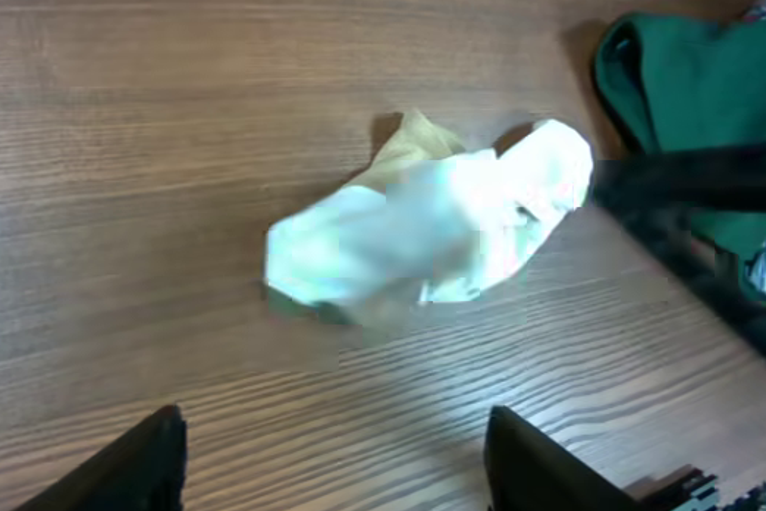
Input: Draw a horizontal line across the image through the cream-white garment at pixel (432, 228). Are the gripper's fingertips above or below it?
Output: The gripper's fingertips appear below the cream-white garment at pixel (432, 228) in the image.
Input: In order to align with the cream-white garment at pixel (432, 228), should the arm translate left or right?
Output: My answer: right.
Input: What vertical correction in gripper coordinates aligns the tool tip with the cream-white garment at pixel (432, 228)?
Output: You'd move 2.3 inches down.
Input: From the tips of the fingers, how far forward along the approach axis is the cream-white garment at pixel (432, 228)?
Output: Roughly 9.7 inches.
